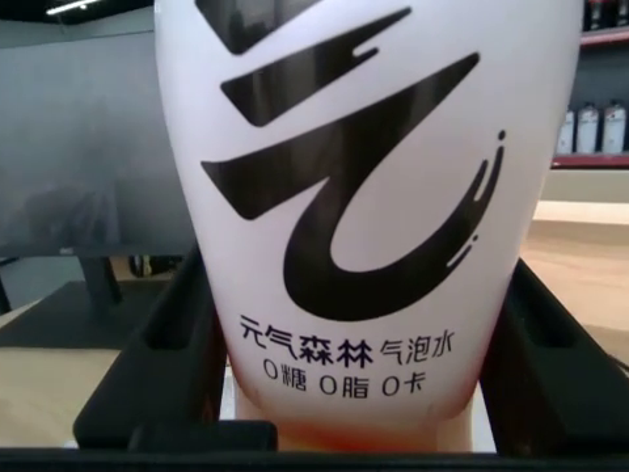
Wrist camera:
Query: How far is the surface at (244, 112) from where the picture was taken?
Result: Roughly 58 mm from the viewpoint.
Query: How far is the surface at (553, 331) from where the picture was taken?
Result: Roughly 83 mm from the viewpoint.
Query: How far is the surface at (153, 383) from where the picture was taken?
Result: Roughly 71 mm from the viewpoint.
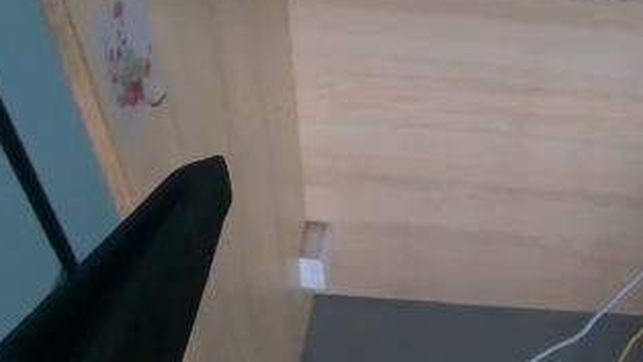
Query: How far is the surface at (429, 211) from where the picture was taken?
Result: Roughly 1130 mm from the viewpoint.
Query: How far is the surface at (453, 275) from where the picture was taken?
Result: Roughly 1241 mm from the viewpoint.
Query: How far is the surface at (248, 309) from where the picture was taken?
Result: Roughly 821 mm from the viewpoint.
